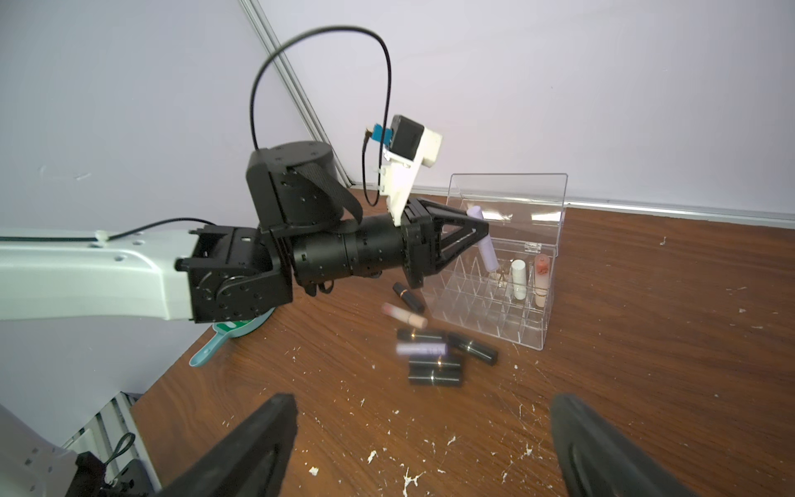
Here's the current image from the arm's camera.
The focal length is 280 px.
Do you disagree or agree: the gripper isn't to the left of the white tube in the wrist camera image. -> Disagree.
If the camera swivels sideways, in which direction, right or left, does the organizer near (529, 328) get centred before it is lost? -> Right.
